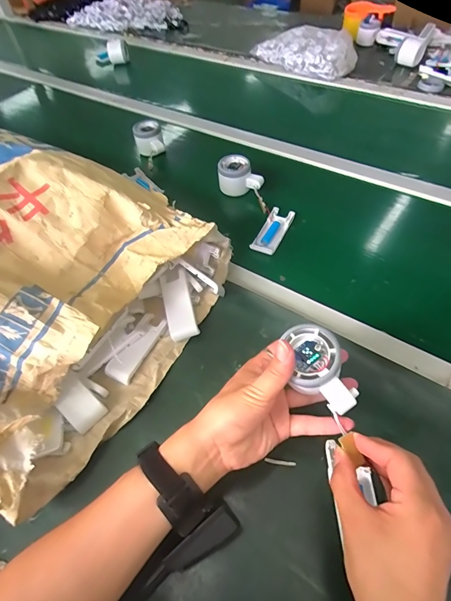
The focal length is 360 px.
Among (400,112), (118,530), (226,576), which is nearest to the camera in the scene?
(118,530)

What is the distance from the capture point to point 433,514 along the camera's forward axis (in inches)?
9.71

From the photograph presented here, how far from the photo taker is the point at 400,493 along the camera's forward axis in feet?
0.863

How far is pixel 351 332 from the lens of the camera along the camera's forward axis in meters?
0.465

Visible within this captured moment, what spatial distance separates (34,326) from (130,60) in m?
1.141

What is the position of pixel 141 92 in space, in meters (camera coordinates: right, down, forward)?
(-0.298, -0.739, 1.262)

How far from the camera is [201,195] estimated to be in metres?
0.736

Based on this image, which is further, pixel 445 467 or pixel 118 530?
pixel 445 467

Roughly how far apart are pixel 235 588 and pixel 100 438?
0.651 feet

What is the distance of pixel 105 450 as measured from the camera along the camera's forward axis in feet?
1.343

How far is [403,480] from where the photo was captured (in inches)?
10.50

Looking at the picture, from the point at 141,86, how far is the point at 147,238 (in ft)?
3.477

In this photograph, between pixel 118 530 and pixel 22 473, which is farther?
pixel 22 473

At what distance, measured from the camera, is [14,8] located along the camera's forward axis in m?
1.597

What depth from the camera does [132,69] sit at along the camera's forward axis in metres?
1.179

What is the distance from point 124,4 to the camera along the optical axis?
1.393 m

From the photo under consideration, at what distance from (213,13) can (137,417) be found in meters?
1.641

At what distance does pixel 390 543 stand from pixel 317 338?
159 millimetres

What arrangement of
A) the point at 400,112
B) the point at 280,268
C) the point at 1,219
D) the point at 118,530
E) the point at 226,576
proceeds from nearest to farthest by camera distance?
1. the point at 118,530
2. the point at 226,576
3. the point at 1,219
4. the point at 280,268
5. the point at 400,112

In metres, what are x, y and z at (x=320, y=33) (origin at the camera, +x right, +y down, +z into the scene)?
(0.259, -0.730, 0.973)

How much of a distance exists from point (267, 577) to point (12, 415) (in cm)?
29.9

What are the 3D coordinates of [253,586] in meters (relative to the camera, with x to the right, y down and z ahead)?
(0.025, 0.261, 0.324)

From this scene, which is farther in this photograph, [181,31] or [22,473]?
[181,31]
